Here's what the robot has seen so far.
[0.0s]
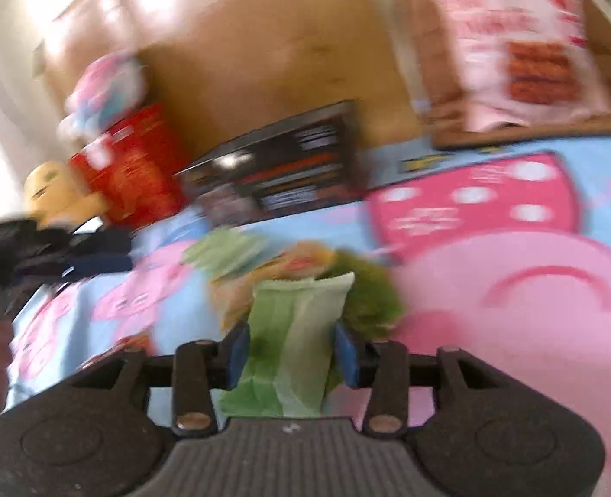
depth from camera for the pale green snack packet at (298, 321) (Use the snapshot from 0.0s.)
Approximately 0.119 m

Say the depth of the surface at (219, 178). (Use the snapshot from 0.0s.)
Approximately 0.336 m

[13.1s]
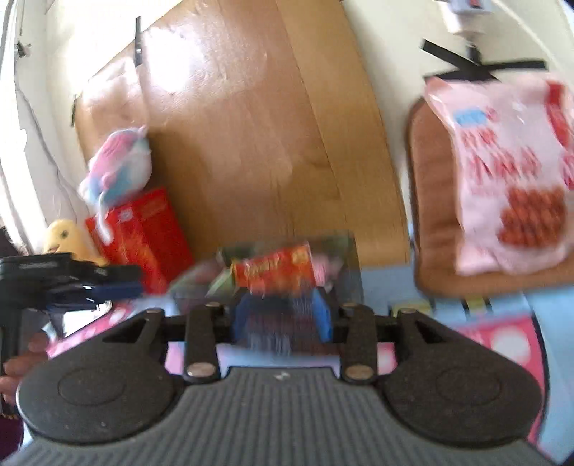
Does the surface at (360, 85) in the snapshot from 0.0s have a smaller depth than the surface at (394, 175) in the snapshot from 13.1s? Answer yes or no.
No

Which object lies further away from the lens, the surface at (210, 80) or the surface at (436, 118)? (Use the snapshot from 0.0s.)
The surface at (210, 80)

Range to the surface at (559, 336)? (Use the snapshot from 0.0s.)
Approximately 0.113 m

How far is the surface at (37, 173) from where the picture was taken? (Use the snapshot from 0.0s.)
Approximately 0.439 m

